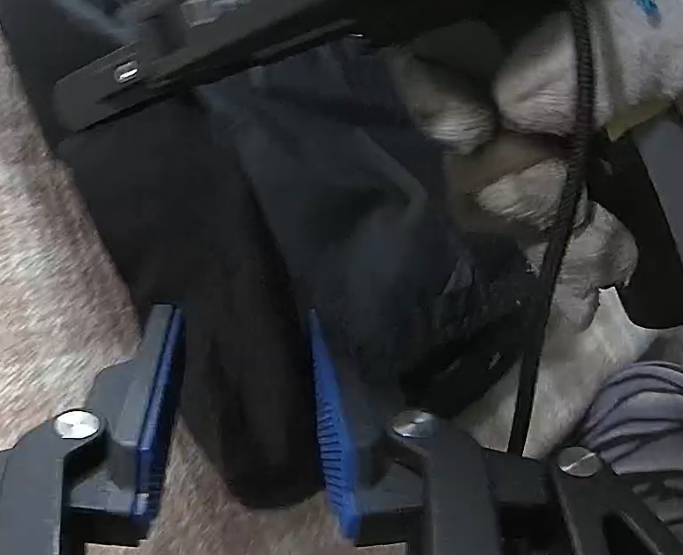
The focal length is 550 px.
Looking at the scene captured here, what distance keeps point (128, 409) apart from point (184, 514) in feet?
0.353

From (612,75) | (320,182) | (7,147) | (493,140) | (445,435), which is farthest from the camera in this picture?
(320,182)

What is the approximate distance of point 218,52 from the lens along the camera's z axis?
89mm

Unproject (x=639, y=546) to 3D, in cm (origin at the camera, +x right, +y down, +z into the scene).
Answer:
(4.3, 3.9, 6.2)

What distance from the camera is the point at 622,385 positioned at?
33.1 centimetres

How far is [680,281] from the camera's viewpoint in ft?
0.426

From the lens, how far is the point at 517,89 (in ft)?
0.358

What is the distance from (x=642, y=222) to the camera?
0.128 meters

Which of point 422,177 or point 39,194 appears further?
point 422,177

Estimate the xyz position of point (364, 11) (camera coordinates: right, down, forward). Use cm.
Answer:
(0.5, -4.8, 9.2)

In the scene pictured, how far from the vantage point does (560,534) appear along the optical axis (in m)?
0.066

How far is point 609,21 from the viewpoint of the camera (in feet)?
0.316

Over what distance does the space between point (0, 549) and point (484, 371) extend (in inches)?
10.51

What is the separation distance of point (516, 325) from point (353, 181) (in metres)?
0.137

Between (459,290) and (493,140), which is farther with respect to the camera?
(459,290)

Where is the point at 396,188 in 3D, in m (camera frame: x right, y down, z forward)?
(0.030, -0.047, 0.290)

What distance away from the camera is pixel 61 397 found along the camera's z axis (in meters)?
0.165

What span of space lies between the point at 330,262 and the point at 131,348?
9.1cm

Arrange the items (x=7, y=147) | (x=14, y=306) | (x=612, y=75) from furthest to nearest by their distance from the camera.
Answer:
1. (x=7, y=147)
2. (x=14, y=306)
3. (x=612, y=75)

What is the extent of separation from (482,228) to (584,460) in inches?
3.06

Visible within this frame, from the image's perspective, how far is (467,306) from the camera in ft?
0.972

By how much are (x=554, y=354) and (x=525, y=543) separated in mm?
299
